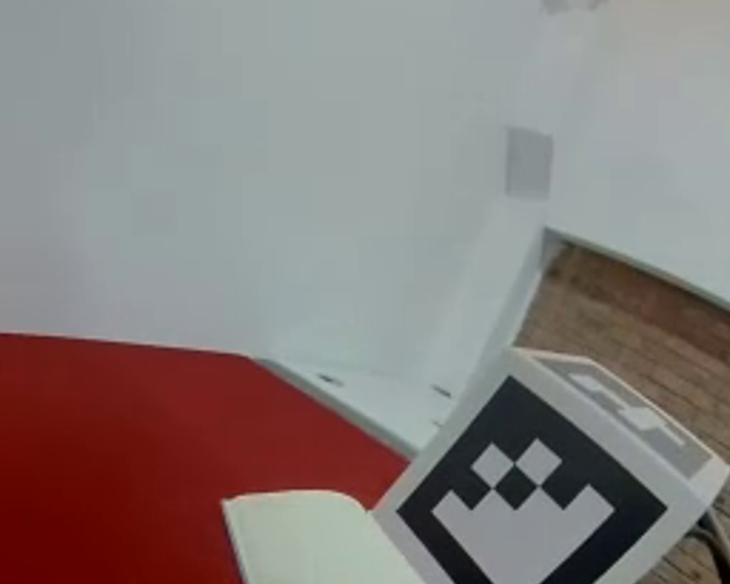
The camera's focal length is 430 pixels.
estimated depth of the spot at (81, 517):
8.5 inches
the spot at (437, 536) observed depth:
4.3 inches
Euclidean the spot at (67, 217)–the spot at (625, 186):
62.6 inches
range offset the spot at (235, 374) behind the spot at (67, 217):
6.9 inches
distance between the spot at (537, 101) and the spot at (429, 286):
28.5 inches
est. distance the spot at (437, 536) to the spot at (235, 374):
24.6 inches
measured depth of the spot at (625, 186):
57.8 inches
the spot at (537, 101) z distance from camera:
57.7 inches
